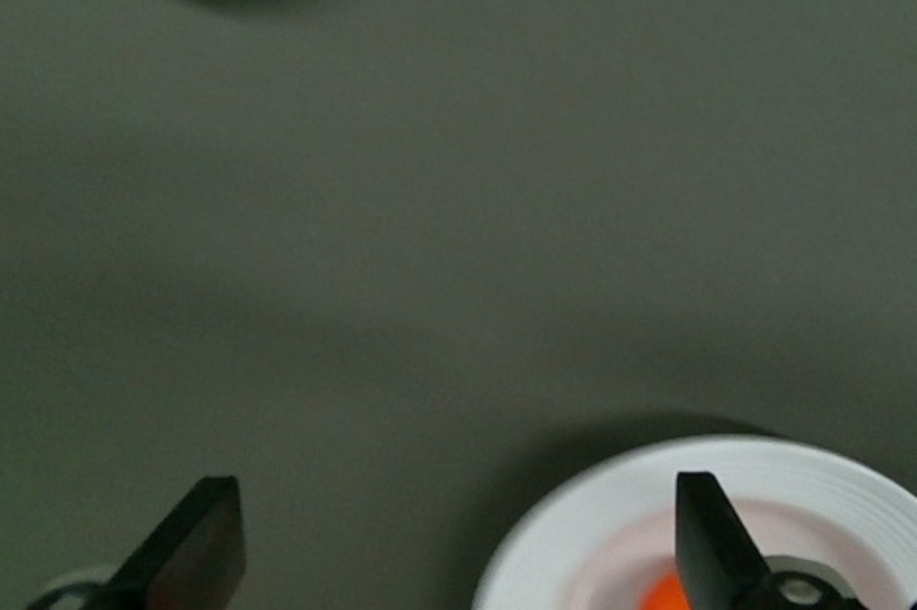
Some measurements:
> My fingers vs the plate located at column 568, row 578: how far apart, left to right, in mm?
Best guess: 37 mm right.
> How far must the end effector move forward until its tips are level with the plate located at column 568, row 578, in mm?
About 152 mm.
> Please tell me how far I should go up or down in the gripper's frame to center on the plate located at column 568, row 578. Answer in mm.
You'd move 99 mm down.
